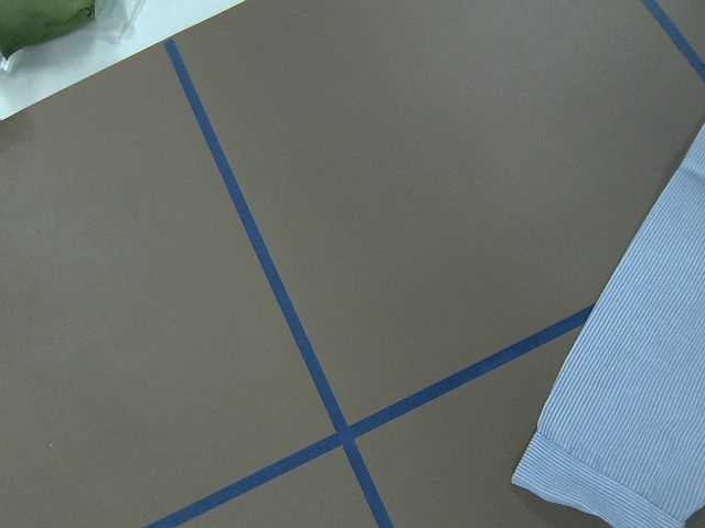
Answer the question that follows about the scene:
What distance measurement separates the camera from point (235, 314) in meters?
0.419

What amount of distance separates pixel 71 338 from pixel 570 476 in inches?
15.93

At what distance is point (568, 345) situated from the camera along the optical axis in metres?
0.387

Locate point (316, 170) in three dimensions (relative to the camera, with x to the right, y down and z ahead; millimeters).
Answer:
(-31, -81, 443)

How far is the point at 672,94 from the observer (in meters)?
0.427

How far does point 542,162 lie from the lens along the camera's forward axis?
424mm

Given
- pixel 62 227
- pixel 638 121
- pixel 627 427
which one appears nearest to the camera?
pixel 627 427

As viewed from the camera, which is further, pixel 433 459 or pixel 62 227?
pixel 62 227

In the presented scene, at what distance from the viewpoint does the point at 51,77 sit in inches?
23.00

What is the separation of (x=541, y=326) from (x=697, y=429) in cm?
12.6

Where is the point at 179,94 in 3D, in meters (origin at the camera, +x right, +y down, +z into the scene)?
(-0.160, -0.157, 0.475)

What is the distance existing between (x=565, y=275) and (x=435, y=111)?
0.175 metres

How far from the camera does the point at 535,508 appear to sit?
36.2 cm

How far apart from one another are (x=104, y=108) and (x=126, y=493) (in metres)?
0.339

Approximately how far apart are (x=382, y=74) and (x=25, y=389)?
404mm

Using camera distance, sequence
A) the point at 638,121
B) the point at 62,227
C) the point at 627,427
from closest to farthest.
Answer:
the point at 627,427, the point at 638,121, the point at 62,227

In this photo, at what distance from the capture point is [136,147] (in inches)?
18.35

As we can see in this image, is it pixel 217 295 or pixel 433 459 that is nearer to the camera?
pixel 433 459

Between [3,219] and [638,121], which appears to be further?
[3,219]

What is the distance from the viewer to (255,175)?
0.447 metres

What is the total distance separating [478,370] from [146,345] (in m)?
0.267

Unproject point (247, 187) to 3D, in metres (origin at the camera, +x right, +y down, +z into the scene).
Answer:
(-0.091, -0.066, 0.445)

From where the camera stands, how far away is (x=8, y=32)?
1.914 ft
